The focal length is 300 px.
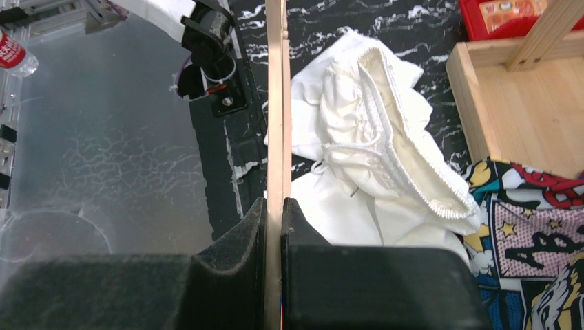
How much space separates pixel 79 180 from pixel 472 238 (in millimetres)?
662

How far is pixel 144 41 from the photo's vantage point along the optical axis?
673 mm

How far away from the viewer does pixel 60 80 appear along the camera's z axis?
663 millimetres

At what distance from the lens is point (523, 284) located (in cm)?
34.6

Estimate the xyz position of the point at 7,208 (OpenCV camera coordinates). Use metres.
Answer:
(-0.537, 0.076, 0.556)

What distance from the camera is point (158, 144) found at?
1.839 ft

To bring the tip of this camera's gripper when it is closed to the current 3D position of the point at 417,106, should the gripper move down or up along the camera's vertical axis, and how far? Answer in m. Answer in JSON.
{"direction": "up", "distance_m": 0.107}

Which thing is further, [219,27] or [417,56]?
[417,56]

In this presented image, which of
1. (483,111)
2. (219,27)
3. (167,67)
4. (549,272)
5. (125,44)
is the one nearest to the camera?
(549,272)

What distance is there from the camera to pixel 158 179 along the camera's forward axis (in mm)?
532

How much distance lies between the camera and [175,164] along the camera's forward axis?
538 mm

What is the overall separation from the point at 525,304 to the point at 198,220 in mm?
453

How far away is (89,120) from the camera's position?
1.994ft

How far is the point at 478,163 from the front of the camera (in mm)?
425

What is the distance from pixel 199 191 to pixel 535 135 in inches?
21.66

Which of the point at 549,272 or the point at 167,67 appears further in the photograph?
the point at 167,67

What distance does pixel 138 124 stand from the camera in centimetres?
58.6

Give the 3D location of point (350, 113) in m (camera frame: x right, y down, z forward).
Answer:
(0.085, -0.080, 0.442)

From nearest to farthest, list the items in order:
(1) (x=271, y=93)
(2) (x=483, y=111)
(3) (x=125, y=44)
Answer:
(1) (x=271, y=93) < (2) (x=483, y=111) < (3) (x=125, y=44)

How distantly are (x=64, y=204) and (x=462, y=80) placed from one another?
2.378 ft

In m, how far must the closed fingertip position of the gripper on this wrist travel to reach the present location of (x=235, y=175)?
0.375

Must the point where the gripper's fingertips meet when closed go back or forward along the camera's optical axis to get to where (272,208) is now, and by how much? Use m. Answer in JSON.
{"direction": "back", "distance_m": 0.030}

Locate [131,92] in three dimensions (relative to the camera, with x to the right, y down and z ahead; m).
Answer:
(-0.336, -0.159, 0.621)

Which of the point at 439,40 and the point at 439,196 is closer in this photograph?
the point at 439,196

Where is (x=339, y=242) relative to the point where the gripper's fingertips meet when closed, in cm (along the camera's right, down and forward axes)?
(7.4, 8.7, 27.2)

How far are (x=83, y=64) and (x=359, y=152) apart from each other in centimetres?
66.2

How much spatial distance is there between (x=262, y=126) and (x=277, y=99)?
0.410 metres
